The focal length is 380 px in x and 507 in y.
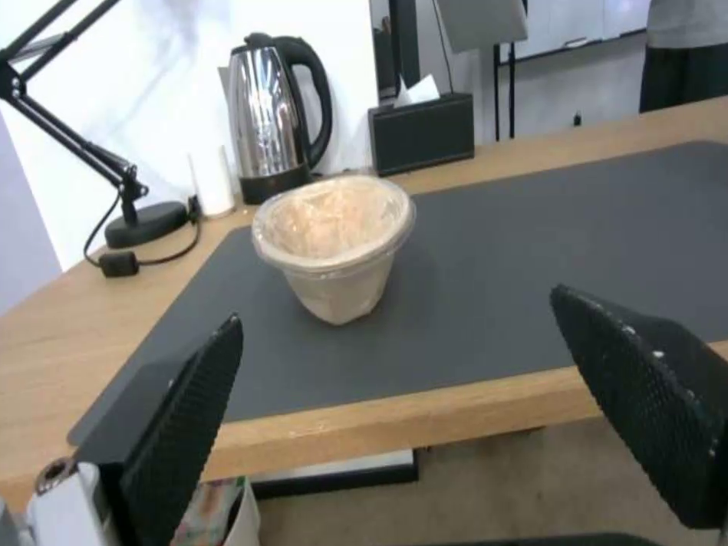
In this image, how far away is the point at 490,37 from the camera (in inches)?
68.95

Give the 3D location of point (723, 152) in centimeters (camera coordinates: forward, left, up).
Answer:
(52.8, -51.3, 12.9)

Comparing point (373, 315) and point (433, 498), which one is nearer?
point (373, 315)

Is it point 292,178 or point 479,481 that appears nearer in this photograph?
point 292,178

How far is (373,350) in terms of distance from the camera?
1.006 feet

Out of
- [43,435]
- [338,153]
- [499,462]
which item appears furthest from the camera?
[499,462]

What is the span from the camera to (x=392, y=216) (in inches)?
13.13

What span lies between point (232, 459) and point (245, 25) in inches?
29.23

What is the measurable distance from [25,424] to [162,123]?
0.660 m

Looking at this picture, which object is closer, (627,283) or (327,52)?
(627,283)

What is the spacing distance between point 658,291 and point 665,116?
62.5cm

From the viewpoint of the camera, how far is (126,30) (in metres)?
0.800

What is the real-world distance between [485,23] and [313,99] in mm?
1288

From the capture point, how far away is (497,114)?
2.521 m

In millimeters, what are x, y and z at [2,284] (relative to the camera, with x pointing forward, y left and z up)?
(859, 847, -21)

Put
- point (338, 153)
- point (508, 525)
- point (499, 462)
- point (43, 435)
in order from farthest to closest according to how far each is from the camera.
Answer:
point (499, 462)
point (508, 525)
point (338, 153)
point (43, 435)

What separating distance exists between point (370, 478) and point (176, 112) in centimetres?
108.5

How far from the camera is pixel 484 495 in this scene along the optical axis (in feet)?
4.147

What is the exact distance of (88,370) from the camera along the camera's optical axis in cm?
37.7

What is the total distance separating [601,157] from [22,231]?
124.8 cm

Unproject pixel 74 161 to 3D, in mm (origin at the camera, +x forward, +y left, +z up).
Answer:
(877, 693, 200)

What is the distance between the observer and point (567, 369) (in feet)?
0.809

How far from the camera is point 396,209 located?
33.2 centimetres
